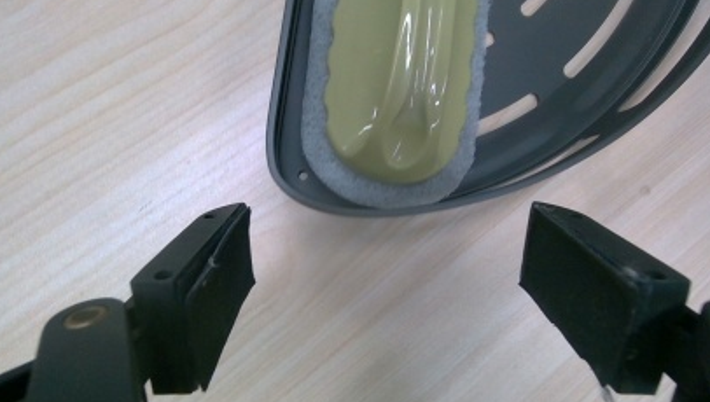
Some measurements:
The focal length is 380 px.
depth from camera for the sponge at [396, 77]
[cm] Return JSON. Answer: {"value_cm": 14}
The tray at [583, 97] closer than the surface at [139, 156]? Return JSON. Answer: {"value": false}
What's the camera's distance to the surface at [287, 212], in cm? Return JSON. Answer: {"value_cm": 18}
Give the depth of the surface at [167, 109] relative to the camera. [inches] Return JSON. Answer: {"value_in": 7}
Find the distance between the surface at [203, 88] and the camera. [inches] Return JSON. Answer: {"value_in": 7}
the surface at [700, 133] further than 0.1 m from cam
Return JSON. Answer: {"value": true}
